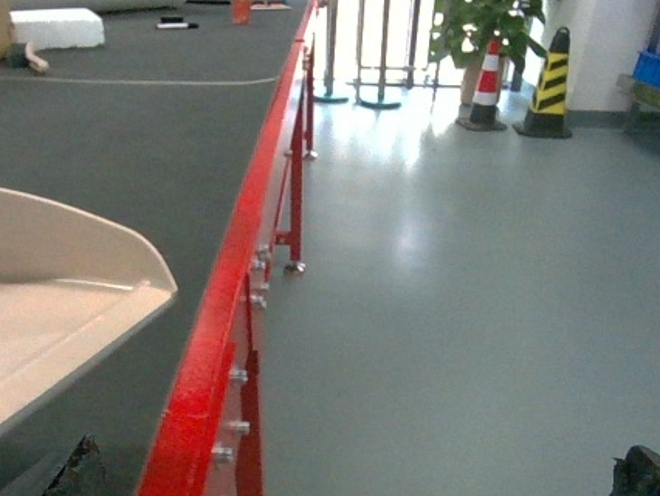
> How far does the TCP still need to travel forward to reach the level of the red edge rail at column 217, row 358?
11.7 inches
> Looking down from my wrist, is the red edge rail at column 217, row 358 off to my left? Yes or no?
yes
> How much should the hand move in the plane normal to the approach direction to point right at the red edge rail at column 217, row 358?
left by 2.9 inches, then down by 7.0 inches
